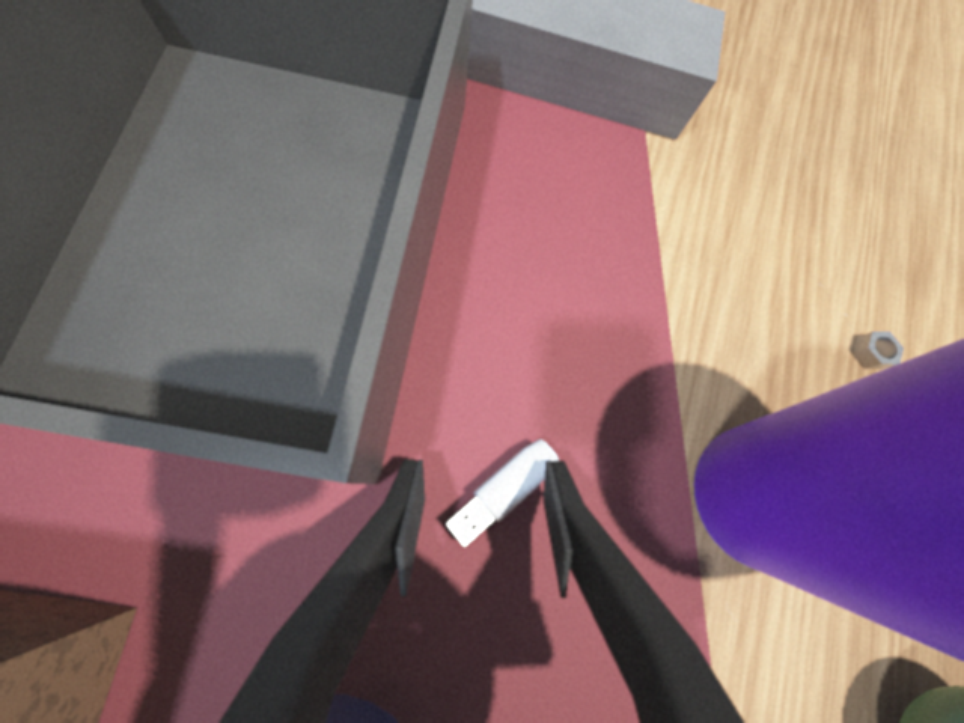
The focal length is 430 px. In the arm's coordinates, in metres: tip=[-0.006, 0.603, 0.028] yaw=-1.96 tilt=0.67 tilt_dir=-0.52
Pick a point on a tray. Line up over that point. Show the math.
Tray: at (222, 220)
Spot straight below the gripper: (480, 480)
Gap right in the picture ≈ -0.092 m
Gap up in the picture ≈ 0.088 m
Picture right, in the arm's axes = (cos(yaw), sin(yaw)) = (cos(-1.96), sin(-1.96)) = (-0.379, -0.925)
Picture up, in the arm's axes = (-sin(yaw), cos(yaw)) = (0.925, -0.379)
Move = gap right × picture right + gap up × picture up = -0.092 × (-0.379, -0.925) + 0.088 × (0.925, -0.379) = (0.116, 0.052) m
New position = tip + move = (-0.006, 0.603) + (0.116, 0.052) = (0.110, 0.655) m
Length of the move = √(0.116² + 0.052²) = 0.127 m
Lined up before the move (within 0.02 m)? 0.127 ≥ 0.02, so no
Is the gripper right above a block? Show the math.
Block: at (601, 56)
Spot straight below the gripper: (480, 480)
Gap right in the picture ≈ 0.042 m
Gap up in the picture ≈ 0.153 m
Picture right, in the arm's axes = (cos(yaw), sin(yaw)) = (cos(-1.96), sin(-1.96)) = (-0.379, -0.925)
Picture up, in the arm's axes = (-sin(yaw), cos(yaw)) = (0.925, -0.379)
Move = gap right × picture right + gap up × picture up = 0.042 × (-0.379, -0.925) + 0.153 × (0.925, -0.379) = (0.126, -0.097) m
New position = tip + move = (-0.006, 0.603) + (0.126, -0.097) = (0.120, 0.506) m
Length of the move = √(0.126² + (-0.097)²) = 0.159 m
Lined up (within 0.02 m)? 0.159 ≥ 0.02, so no
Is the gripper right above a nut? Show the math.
Nut: at (883, 347)
Spot straight below the gripper: (480, 480)
Gap right in the picture ≈ 0.156 m
Gap up in the picture ≈ 0.052 m
Picture right, in the arm's axes = (cos(yaw), sin(yaw)) = (cos(-1.96), sin(-1.96)) = (-0.379, -0.925)
Picture up, in the arm's axes = (-sin(yaw), cos(yaw)) = (0.925, -0.379)
Move = gap right × picture right + gap up × picture up = 0.156 × (-0.379, -0.925) + 0.052 × (0.925, -0.379) = (-0.011, -0.164) m
New position = tip + move = (-0.006, 0.603) + (-0.011, -0.164) = (-0.017, 0.439) m
Length of the move = √((-0.011)² + (-0.164)²) = 0.164 m
Lined up (within 0.02 m)? 0.164 ≥ 0.02, so no
